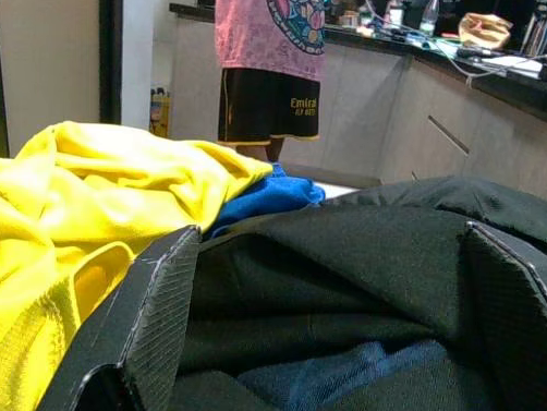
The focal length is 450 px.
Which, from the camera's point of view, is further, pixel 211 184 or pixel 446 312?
pixel 211 184

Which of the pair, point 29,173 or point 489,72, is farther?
point 489,72

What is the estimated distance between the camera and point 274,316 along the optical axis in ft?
0.386

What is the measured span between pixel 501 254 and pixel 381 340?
1.22 inches

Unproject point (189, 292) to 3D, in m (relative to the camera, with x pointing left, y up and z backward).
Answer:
(0.019, -0.020, -0.102)

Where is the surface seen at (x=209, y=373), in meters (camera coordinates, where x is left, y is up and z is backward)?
(0.015, -0.039, -0.108)

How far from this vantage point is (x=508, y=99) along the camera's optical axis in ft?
3.356

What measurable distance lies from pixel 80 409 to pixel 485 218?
108 mm

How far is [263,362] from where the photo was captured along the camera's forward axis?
11.0cm

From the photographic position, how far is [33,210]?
0.219 metres

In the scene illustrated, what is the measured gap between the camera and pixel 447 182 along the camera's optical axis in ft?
0.498

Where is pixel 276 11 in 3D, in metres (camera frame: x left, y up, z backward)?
(-0.007, 0.507, -1.154)

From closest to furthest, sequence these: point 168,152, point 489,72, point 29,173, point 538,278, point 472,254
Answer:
point 538,278 < point 472,254 < point 29,173 < point 168,152 < point 489,72

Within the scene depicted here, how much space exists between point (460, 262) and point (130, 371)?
0.077m

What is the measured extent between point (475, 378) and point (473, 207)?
0.055m

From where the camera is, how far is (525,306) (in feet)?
0.267

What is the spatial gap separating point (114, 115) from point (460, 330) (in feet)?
3.388

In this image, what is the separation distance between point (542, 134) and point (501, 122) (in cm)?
15.9

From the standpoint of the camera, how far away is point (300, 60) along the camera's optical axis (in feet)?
3.936

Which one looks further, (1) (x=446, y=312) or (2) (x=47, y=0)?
(2) (x=47, y=0)

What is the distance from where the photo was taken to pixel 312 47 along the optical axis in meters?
1.208

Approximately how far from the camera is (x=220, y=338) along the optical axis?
0.116 meters

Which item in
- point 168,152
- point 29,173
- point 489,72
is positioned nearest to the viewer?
point 29,173
